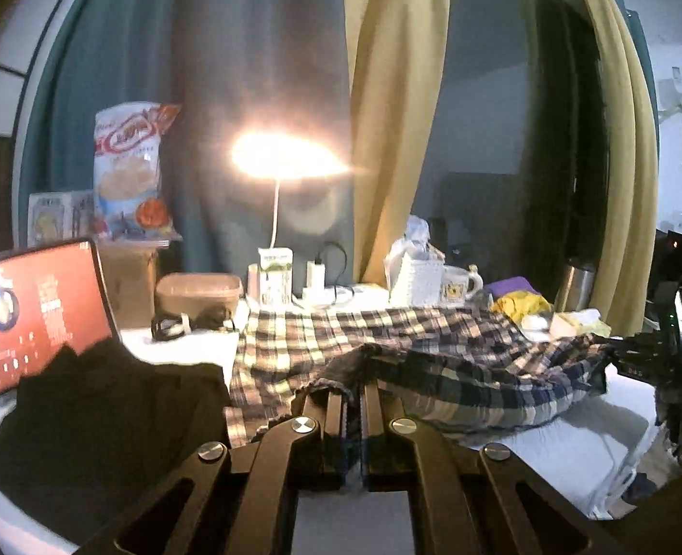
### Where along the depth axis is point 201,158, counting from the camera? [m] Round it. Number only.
0.49

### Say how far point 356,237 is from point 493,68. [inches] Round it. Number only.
41

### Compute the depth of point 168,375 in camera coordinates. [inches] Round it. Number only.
11

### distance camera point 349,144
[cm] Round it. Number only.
52

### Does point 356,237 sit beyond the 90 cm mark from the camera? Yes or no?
no

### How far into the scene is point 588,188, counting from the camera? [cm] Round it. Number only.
78

